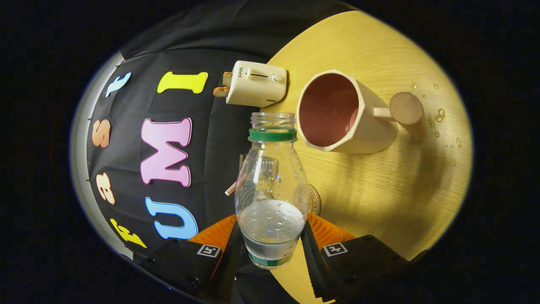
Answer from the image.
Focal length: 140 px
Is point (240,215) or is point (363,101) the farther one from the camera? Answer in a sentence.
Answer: My answer is point (240,215).
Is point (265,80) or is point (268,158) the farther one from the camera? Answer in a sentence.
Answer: My answer is point (265,80).
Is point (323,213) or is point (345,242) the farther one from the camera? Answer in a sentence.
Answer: My answer is point (323,213).
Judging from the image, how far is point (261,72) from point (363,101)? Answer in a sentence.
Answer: That's roughly 33 cm.
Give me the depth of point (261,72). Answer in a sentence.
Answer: I'd say 29 cm.
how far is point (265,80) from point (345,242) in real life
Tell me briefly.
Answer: 39 cm or so.
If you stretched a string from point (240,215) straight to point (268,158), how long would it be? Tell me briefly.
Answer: ~6 cm
